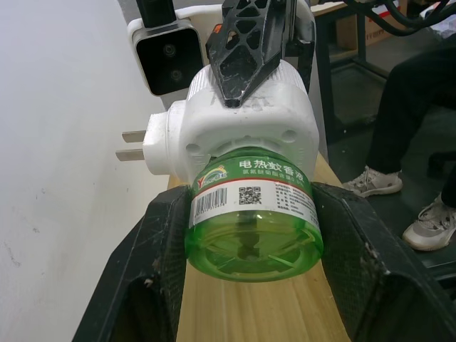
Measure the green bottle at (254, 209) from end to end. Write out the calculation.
Actual size ≈ 4.2 cm
Endpoints: (254, 147), (254, 281)
Size in pixels = 281 - 147 = 134 px
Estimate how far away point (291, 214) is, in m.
0.07
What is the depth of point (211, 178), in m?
0.08
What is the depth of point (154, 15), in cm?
15.9
